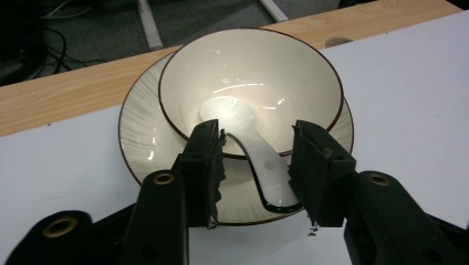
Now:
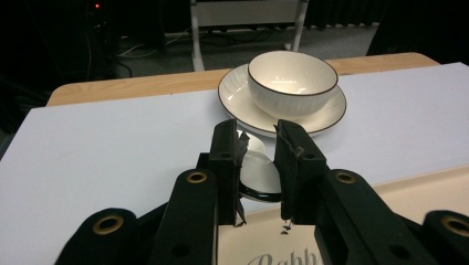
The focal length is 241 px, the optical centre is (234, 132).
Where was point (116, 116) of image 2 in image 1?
out of view
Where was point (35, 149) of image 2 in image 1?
out of view
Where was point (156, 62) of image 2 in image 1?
[95, 22]
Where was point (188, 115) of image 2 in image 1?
[75, 173]
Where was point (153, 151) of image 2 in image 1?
out of view
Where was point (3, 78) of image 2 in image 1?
out of view
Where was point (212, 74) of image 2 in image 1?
[131, 65]
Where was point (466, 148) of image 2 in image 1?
out of view
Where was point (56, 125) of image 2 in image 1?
out of view
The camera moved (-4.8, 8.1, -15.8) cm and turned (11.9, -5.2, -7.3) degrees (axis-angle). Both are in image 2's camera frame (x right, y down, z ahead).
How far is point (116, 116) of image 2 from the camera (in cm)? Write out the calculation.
Same point in image 1: out of view, so can't triangulate
Depth by eye ≈ 34.1 cm
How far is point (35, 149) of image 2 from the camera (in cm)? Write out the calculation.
Same point in image 1: out of view, so can't triangulate
Depth by eye ≈ 29.2 cm
